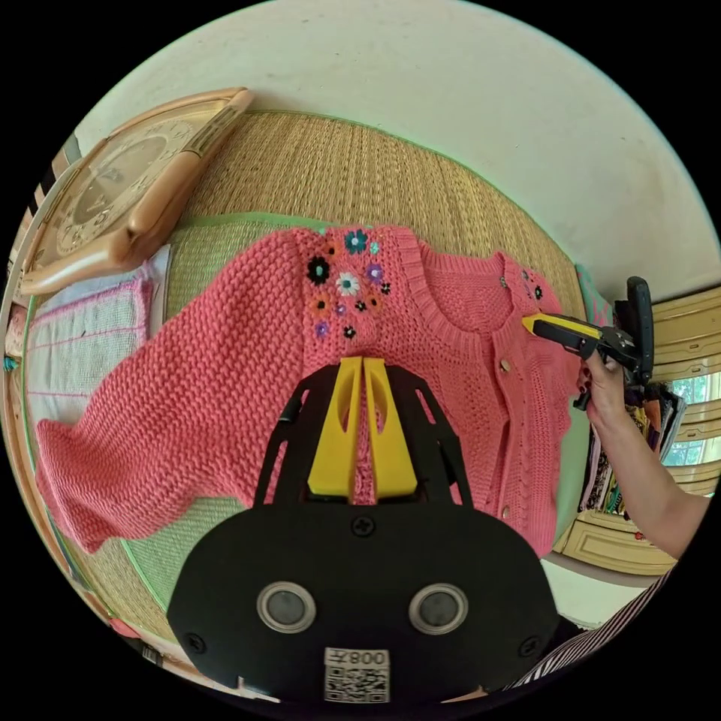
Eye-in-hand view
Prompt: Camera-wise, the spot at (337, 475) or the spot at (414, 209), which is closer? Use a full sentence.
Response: Comparing the spot at (337, 475) with the spot at (414, 209), the nearer to the camera is the spot at (337, 475).

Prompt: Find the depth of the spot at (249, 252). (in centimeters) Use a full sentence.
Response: From the look of it, the spot at (249, 252) is 10.9 centimeters from the camera.

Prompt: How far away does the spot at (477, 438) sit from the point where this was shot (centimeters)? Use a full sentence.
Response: The camera is separated from the spot at (477, 438) by 16.7 centimeters.

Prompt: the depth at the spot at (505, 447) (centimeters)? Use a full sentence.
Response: Along the camera's viewing axis, the spot at (505, 447) is 19.5 centimeters out.

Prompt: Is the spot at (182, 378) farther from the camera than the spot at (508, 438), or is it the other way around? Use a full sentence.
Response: Of the pair the spot at (182, 378) and the spot at (508, 438), the one farther out is the spot at (508, 438).

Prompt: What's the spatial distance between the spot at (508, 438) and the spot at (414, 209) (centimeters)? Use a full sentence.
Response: The Euclidean distance from the spot at (508, 438) to the spot at (414, 209) measures 27.1 centimeters.

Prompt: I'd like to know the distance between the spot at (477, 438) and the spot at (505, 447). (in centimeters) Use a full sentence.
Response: The 3D distance between the spot at (477, 438) and the spot at (505, 447) comes to 6.8 centimeters.

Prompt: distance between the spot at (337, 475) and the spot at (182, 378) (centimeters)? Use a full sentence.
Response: The Euclidean distance from the spot at (337, 475) to the spot at (182, 378) measures 10.9 centimeters.

